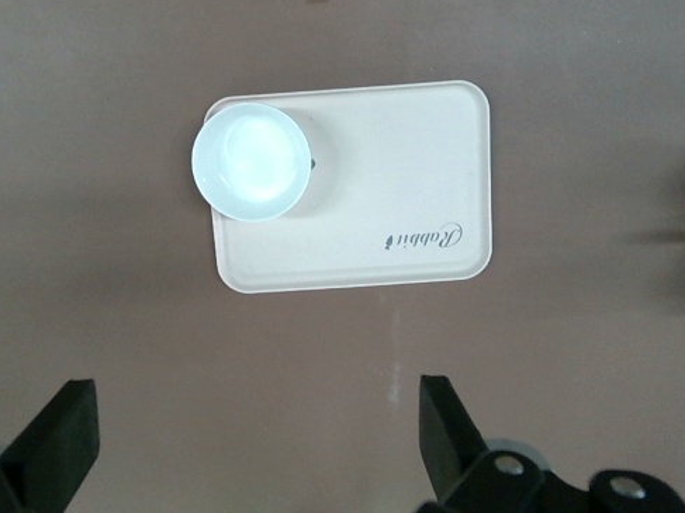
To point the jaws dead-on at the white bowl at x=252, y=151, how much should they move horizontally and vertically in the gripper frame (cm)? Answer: The gripper should go 3.6 centimeters left and 5.8 centimeters up.
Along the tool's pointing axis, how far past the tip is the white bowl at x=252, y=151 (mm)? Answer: 420 millimeters along the approach axis.
